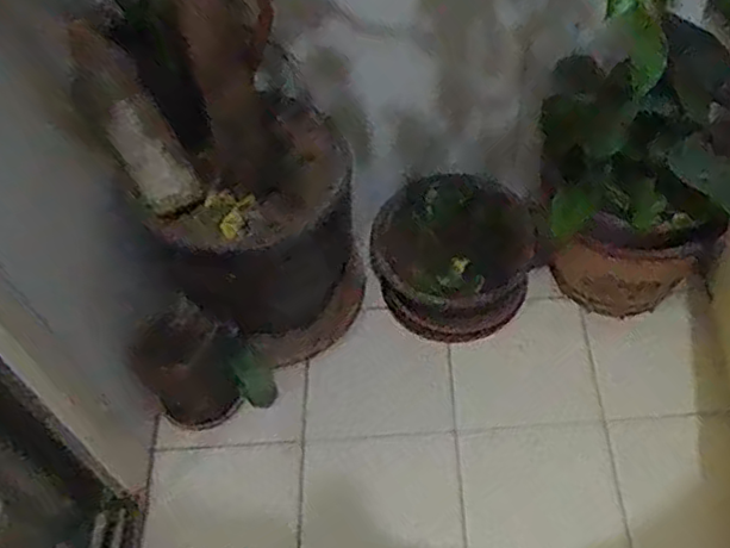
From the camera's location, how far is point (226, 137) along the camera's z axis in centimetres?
120.3

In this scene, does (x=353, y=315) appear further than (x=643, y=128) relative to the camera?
Yes

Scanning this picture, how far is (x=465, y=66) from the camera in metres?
1.36

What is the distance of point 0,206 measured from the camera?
116.7cm

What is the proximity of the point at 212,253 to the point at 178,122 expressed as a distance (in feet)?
0.77

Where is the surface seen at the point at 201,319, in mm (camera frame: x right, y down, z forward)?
(-289, 82, 1399)

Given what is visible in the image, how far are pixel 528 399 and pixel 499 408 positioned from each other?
2.34 inches

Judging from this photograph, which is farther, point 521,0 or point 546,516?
point 546,516

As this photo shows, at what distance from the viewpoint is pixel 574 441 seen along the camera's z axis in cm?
143.4

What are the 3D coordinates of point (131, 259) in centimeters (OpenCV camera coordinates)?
(-37.6, -2.5, 128.2)

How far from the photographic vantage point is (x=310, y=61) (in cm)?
134.2

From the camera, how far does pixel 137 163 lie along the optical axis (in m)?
1.20

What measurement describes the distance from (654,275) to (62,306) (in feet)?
3.50

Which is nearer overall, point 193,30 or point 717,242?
point 193,30

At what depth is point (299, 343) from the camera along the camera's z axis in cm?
148.8

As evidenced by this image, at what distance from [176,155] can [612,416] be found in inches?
36.46

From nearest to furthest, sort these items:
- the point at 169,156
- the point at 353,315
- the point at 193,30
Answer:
1. the point at 193,30
2. the point at 169,156
3. the point at 353,315

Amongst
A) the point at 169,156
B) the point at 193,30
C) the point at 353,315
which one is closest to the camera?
the point at 193,30

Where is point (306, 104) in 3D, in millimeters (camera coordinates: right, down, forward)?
(-107, -319, 1427)

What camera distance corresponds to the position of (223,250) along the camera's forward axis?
51.41 inches

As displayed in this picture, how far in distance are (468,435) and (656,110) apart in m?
0.71

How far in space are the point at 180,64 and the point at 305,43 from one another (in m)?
0.26

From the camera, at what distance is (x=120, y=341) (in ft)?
4.46
